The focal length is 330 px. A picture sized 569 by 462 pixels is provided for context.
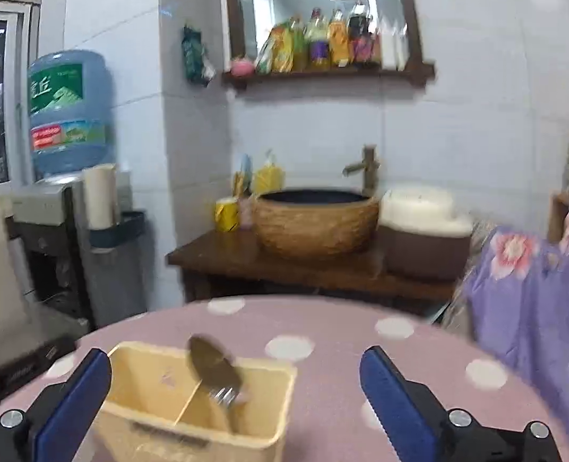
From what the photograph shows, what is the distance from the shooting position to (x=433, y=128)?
1018mm

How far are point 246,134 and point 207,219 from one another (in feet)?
1.220

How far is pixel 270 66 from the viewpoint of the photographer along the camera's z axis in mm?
1047

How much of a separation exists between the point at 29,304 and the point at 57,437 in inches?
46.85

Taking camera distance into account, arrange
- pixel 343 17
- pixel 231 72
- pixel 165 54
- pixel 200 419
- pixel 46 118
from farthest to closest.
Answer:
1. pixel 231 72
2. pixel 343 17
3. pixel 165 54
4. pixel 46 118
5. pixel 200 419

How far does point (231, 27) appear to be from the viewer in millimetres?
1103

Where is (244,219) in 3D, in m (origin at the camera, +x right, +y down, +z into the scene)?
(-0.140, -0.042, 1.162)

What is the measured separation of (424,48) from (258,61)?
23.50 inches

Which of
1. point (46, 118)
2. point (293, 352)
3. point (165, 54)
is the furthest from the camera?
point (165, 54)

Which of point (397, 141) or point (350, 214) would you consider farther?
point (397, 141)

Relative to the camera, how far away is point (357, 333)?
1.682 ft

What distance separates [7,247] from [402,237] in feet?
3.853

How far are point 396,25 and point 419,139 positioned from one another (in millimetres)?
428

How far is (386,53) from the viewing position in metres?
0.923

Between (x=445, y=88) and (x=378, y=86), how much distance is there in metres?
0.241

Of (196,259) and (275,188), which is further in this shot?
(275,188)

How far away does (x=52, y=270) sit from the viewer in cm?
87.1

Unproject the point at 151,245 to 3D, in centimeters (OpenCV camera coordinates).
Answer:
(-43.4, 4.5, 100.5)

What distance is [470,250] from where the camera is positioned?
2.446 feet

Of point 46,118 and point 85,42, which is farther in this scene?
point 85,42

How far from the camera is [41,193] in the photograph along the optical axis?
72.1cm

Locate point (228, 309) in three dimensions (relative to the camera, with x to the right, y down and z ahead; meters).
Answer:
(-0.104, 0.147, 0.595)

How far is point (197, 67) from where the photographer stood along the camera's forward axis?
0.926 metres
